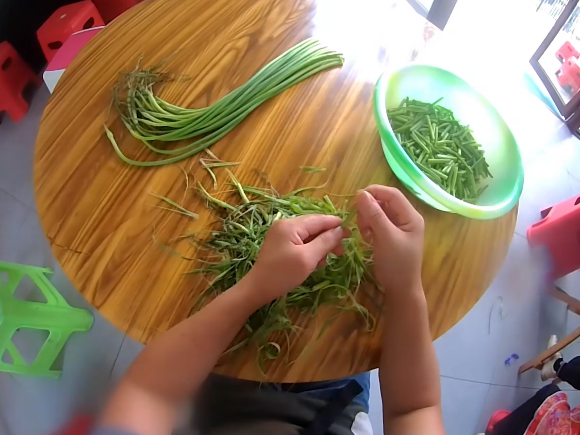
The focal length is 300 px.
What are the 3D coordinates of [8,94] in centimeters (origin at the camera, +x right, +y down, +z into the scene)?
(-149.3, -67.2, 94.6)

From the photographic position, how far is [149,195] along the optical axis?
402mm

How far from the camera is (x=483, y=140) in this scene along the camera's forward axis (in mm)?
482

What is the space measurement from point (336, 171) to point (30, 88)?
192.3cm

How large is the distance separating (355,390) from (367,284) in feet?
0.848

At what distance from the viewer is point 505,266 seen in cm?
126.4

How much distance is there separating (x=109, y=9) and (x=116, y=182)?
5.302 ft

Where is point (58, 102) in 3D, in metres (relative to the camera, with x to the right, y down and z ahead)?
(-0.474, -0.242, 0.446)

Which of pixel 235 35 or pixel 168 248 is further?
pixel 235 35

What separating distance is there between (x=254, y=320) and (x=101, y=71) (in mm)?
576

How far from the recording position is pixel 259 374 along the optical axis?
0.337 meters

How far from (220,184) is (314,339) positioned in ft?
0.822

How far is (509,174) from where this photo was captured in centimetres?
42.8

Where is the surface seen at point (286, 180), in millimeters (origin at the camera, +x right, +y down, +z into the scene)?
(-6, -54, 437)

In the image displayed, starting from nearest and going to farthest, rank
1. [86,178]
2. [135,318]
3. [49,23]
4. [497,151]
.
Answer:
[135,318], [86,178], [497,151], [49,23]

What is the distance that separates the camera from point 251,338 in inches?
13.74

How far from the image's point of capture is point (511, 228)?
460mm

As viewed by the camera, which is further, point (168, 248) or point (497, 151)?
point (497, 151)

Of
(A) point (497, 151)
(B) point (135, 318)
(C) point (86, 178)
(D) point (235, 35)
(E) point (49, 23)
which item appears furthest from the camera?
(E) point (49, 23)

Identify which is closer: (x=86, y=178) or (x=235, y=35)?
(x=86, y=178)

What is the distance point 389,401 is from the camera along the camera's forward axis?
0.329m

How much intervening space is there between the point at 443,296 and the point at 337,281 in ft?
0.580

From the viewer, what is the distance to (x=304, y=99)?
19.66 inches
